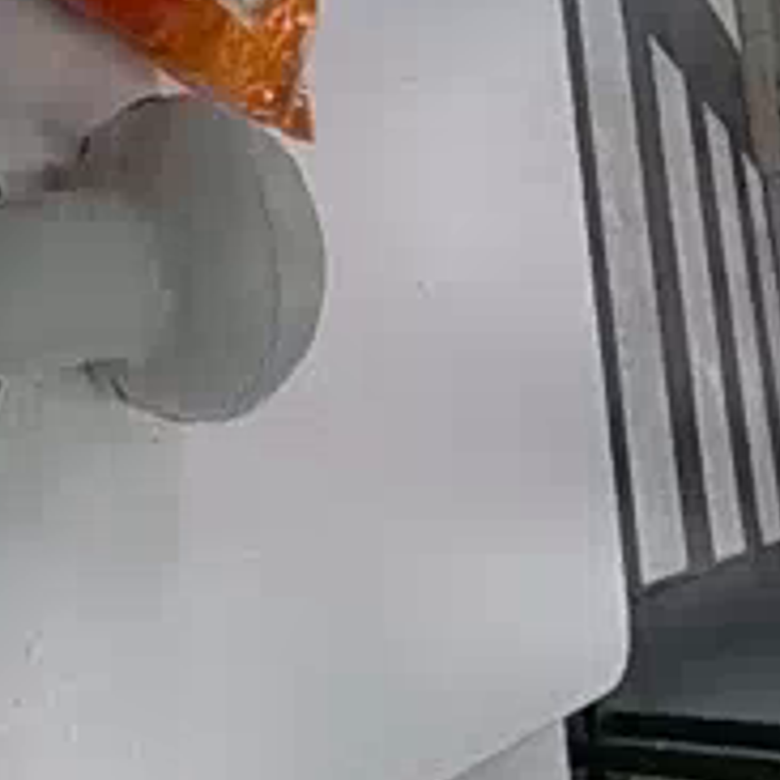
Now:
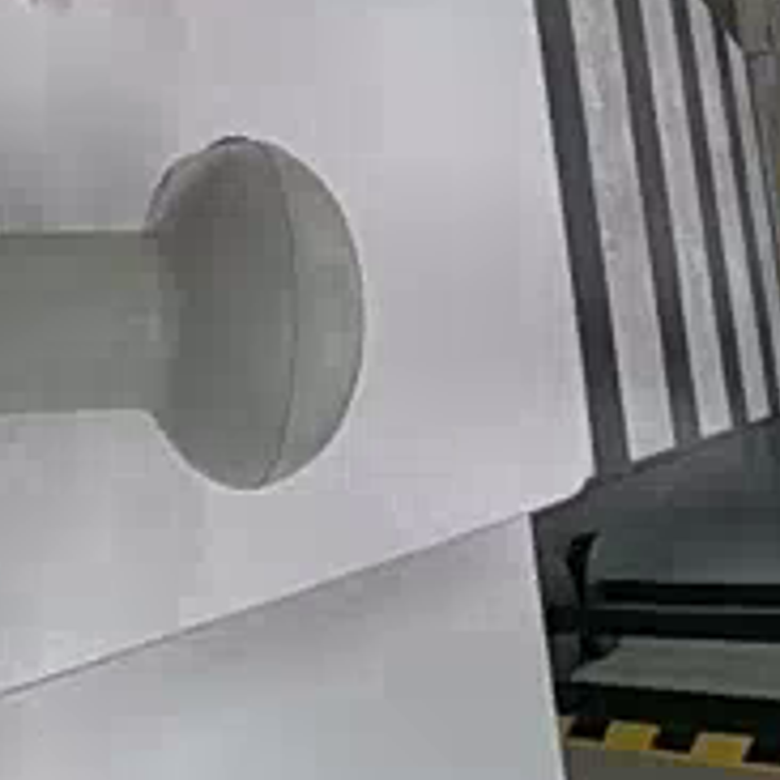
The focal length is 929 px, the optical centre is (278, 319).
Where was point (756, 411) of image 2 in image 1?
[770, 534]
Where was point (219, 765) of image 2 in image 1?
out of view
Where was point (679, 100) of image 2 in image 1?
[697, 218]
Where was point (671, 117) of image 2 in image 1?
[688, 235]
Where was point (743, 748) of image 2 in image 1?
out of view
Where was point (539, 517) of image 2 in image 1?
hidden
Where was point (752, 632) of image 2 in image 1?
out of view
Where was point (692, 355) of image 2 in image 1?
[706, 475]
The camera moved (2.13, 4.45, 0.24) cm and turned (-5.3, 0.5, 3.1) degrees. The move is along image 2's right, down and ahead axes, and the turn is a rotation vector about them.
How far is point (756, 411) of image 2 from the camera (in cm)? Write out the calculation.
Same point in image 1: (770, 534)
Lens distortion: small
With the camera's turn undone = (770, 534) rotated by (5.3, -0.5, -3.1) degrees = (761, 418)
Parallax in y = 418 − 411 = 7 px, too small to triangulate
Depth ≈ 458.9 cm
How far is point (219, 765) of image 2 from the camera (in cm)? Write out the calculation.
Same point in image 1: out of view, so can't triangulate
Depth ≈ 30.8 cm
